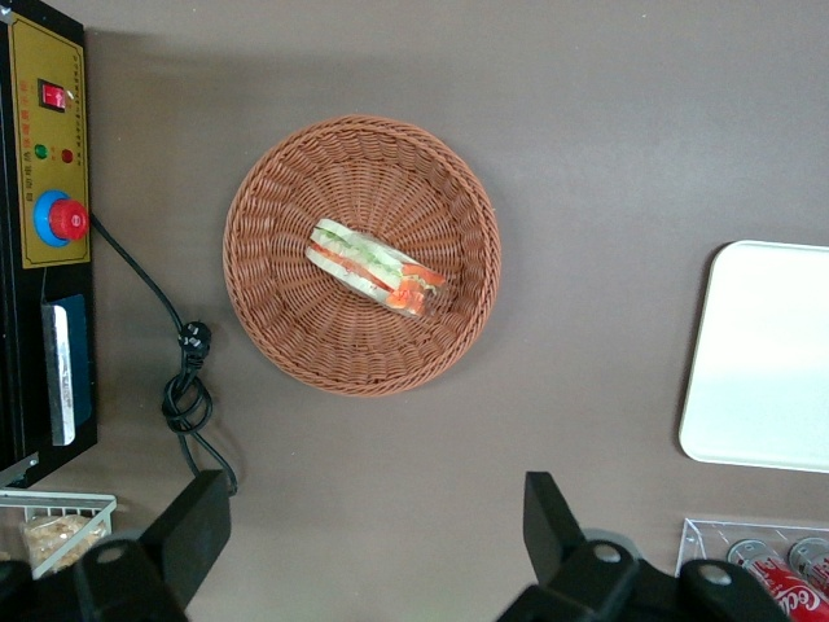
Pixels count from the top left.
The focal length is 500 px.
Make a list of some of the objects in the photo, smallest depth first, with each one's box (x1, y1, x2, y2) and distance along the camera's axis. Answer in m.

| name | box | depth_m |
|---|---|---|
| wrapped sandwich | [306, 219, 446, 317] | 0.473 |
| black control box | [0, 0, 97, 487] | 0.535 |
| brown wicker basket | [224, 115, 500, 397] | 0.547 |
| red soda can | [728, 540, 829, 622] | 0.556 |
| white tray | [680, 241, 829, 472] | 0.590 |
| clear plastic bin | [676, 518, 829, 575] | 0.629 |
| packaged bread | [22, 514, 108, 571] | 0.631 |
| white plastic basket | [0, 490, 117, 579] | 0.641 |

